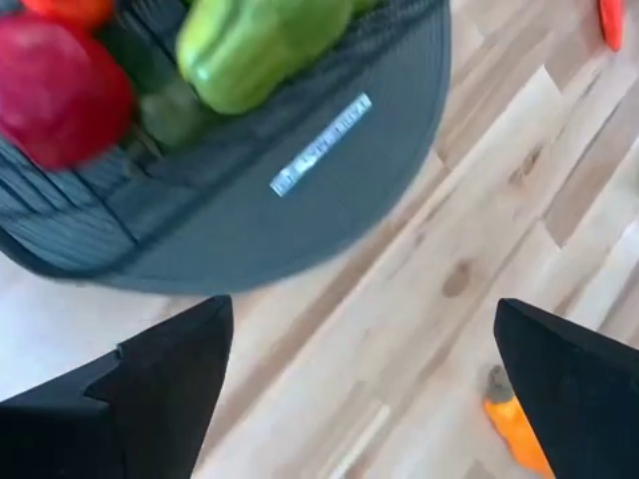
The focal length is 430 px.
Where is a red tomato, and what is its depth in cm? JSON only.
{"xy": [39, 87], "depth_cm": 18.0}
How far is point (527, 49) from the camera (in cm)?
37.2
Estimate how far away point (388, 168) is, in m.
0.318
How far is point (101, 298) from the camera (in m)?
0.247
